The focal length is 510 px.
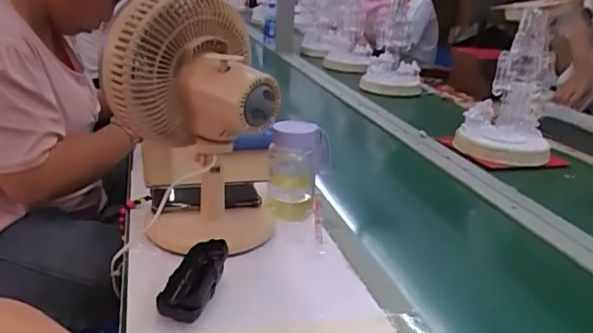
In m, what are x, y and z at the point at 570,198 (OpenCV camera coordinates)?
(0.697, 0.081, 1.307)

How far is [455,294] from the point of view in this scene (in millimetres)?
1384

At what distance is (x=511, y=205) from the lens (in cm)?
96.8

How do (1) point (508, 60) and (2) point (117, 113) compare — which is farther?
(1) point (508, 60)

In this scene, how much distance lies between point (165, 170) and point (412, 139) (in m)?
0.626

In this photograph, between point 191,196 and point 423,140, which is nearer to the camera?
point 191,196

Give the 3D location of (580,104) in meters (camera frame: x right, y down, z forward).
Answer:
(0.863, -0.189, 1.562)

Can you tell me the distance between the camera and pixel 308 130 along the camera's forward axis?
2.528 feet

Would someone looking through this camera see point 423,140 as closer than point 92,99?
No

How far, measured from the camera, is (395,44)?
1.759m

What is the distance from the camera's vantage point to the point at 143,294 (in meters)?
0.623

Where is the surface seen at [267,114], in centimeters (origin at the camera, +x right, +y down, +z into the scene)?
(-3.8, -6.8, 65.3)

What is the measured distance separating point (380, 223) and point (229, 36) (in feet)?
2.679

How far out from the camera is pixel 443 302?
1413 millimetres

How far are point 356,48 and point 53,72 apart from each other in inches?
57.67

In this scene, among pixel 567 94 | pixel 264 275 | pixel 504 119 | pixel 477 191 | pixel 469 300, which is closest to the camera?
pixel 264 275

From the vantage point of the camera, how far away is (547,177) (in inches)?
47.60

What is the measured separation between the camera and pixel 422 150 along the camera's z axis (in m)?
1.250

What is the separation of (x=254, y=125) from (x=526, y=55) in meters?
0.783

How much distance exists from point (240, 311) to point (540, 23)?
2.953 ft

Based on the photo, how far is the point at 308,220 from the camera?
0.824m

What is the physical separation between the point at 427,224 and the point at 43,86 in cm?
96.2

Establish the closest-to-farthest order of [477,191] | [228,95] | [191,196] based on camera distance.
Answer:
1. [228,95]
2. [191,196]
3. [477,191]
